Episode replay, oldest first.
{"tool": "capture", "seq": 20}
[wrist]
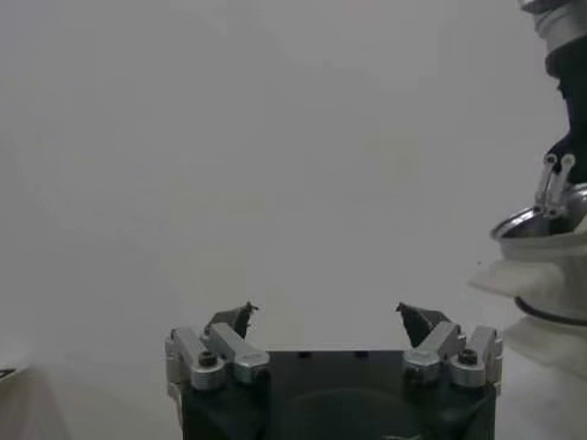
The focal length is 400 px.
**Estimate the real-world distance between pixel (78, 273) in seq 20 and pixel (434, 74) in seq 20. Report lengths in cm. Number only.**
57.6

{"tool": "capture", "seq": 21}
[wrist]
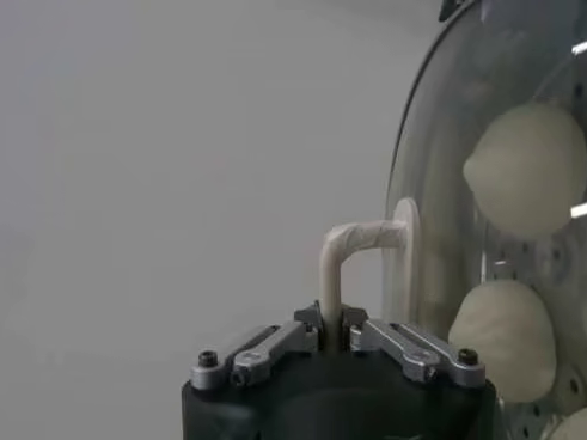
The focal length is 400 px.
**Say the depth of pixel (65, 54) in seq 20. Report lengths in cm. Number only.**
51.9

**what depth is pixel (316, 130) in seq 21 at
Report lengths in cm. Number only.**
63.7

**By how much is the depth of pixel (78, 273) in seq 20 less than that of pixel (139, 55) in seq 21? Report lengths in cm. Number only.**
12.9

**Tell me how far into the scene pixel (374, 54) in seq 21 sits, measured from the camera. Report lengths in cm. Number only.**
69.0

